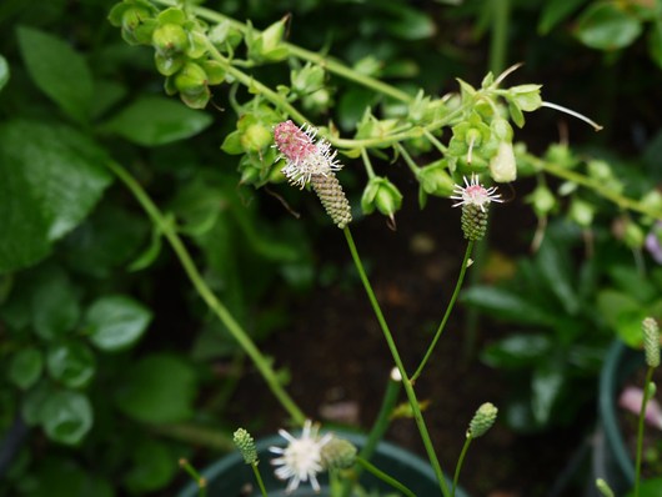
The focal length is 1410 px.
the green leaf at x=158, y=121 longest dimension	6.3 centimeters
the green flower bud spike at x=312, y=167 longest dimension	4.4 centimeters
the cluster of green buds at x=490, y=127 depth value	55.3 centimeters
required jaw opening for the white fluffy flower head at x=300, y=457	2.6 centimeters
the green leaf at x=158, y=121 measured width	2.7 centimeters
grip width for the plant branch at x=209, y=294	0.6 centimeters
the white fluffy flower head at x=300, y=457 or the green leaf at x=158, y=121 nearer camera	the white fluffy flower head
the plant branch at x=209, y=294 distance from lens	77.1 centimeters
